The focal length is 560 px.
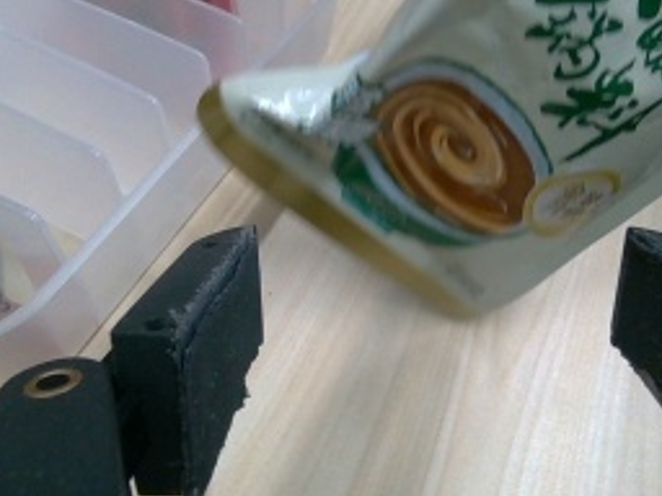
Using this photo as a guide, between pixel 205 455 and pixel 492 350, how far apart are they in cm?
15.0

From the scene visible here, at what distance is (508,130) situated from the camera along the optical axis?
5.48 inches

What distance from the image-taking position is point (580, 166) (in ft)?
0.471

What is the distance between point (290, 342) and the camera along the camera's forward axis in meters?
0.206

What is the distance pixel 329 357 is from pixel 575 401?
0.299ft

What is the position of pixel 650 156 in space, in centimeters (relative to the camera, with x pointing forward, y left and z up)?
(14.2, -8.6, 2.5)

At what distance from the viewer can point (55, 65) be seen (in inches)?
7.49

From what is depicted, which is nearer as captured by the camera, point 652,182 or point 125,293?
point 652,182

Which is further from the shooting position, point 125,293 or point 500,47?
point 125,293

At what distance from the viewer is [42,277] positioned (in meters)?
0.161

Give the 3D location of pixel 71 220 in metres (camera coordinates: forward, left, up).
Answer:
(0.209, 0.091, 0.010)

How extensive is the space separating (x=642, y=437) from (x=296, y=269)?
5.58 inches

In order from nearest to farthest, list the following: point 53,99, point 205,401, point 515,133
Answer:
point 205,401 < point 515,133 < point 53,99

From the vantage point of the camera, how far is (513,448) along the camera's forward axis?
189mm

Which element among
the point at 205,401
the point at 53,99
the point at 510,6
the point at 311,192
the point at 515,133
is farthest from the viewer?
the point at 53,99

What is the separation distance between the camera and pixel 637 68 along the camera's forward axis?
12.3cm

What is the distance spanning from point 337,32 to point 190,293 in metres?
0.258

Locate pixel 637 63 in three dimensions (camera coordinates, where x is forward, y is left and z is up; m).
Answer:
(0.122, -0.071, 0.043)

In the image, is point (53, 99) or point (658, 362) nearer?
point (658, 362)

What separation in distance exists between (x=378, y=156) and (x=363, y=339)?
81mm

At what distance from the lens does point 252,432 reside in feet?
0.616

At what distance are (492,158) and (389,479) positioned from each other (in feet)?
0.353

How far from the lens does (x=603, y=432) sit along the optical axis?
7.58 inches
